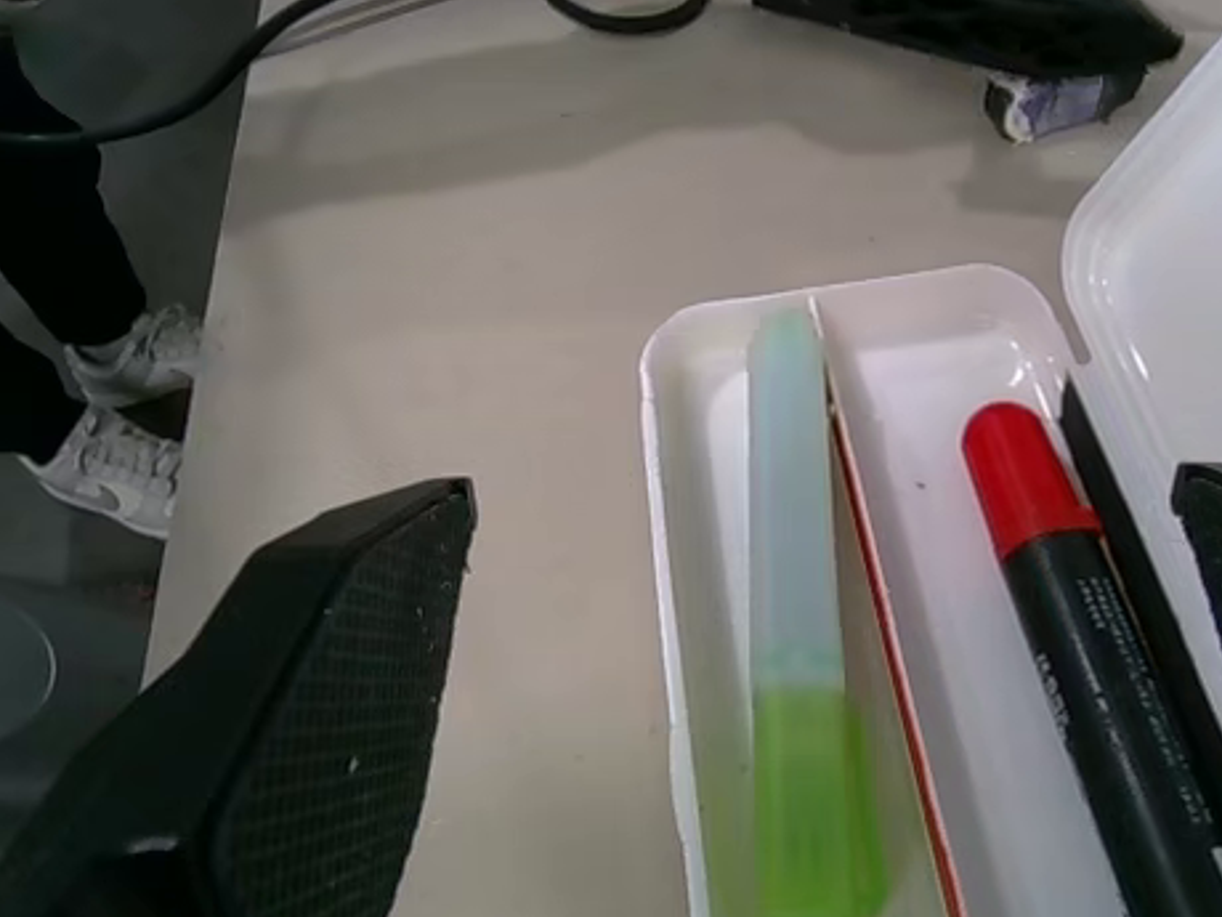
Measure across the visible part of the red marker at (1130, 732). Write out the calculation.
Real size ≈ 1.7 cm
Edges: (1071, 756), (1172, 716)
Apparent size = √((1172 - 1071)² + (756 - 716)²) = 109 px
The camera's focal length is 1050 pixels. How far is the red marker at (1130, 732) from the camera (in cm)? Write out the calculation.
Depth = focal length × real size / apparent size = 1050 × 1.7 / 109 = 16.4 cm
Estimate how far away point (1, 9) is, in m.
0.233
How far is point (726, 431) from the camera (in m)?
0.219
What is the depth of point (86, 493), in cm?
102.6
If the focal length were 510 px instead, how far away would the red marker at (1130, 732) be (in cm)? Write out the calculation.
Depth = focal length × real size / apparent size = 510 × 1.7 / 109 = 8.0 cm
